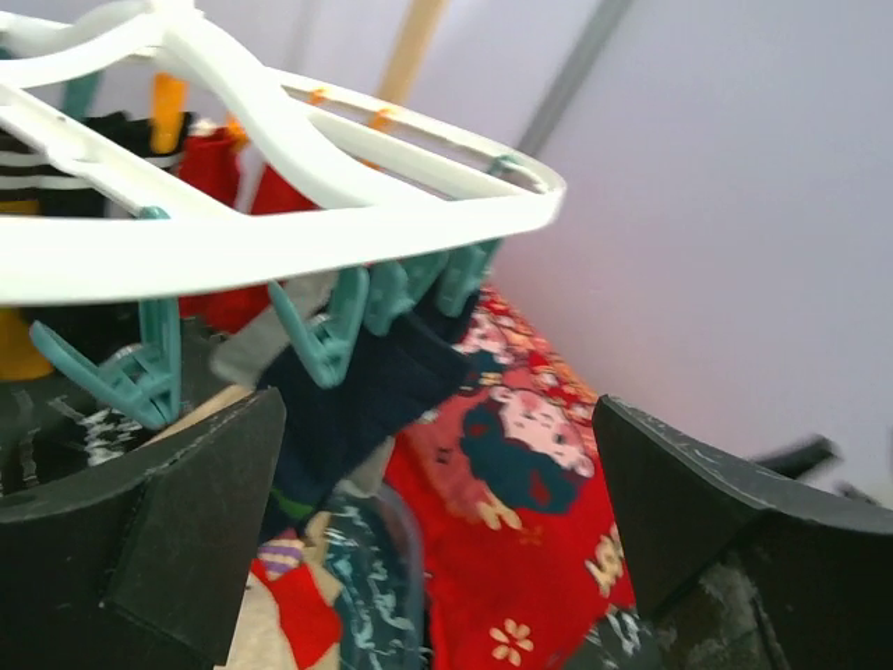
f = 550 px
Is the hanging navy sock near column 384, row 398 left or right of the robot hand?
Left
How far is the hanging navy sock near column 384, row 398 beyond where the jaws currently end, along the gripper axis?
0.067 m
